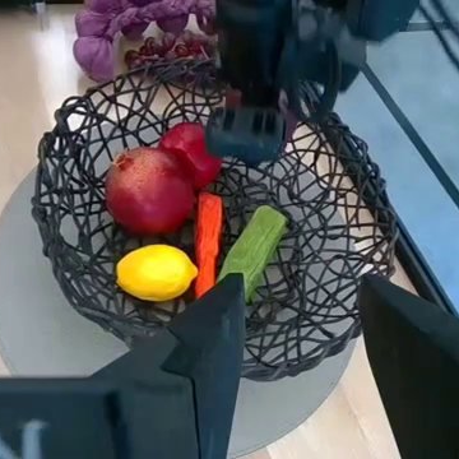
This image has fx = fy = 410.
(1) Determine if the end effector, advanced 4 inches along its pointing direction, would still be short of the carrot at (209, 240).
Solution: yes
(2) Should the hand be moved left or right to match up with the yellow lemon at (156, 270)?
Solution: left
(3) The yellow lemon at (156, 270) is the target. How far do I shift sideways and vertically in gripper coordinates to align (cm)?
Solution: 9.8 centimeters left; 10.4 centimeters down
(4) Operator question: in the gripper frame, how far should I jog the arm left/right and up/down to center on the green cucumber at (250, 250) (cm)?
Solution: 1.7 centimeters left; 10.5 centimeters down
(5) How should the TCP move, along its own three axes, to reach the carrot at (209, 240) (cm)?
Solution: 5.7 centimeters left; 9.7 centimeters down; 27.4 centimeters forward
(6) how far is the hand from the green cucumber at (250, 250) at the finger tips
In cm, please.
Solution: approx. 28.7 centimeters
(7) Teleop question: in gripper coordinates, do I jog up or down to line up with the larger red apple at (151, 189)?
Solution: down
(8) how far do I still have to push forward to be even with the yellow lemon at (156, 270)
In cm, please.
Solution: approx. 22.2 centimeters
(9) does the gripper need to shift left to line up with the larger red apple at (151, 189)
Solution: yes
